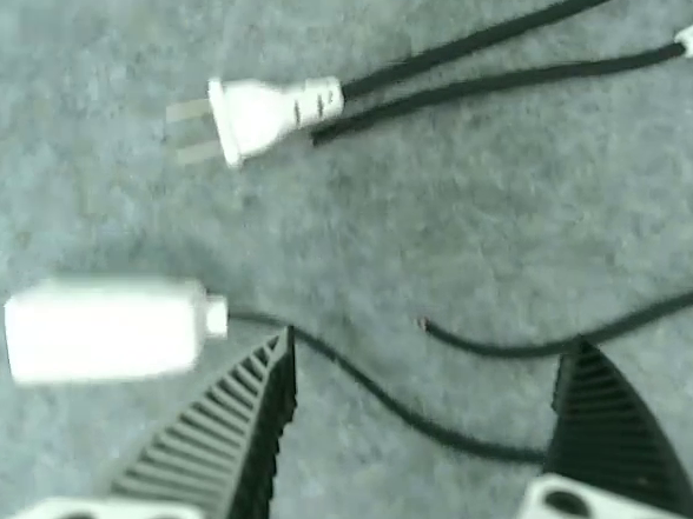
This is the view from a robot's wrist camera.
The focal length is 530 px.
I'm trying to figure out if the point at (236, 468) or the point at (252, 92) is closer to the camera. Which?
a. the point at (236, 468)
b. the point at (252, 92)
a
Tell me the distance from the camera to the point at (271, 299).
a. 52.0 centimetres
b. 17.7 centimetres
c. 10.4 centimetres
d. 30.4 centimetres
b
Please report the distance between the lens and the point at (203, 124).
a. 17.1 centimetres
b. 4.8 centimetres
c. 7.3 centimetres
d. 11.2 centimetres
a
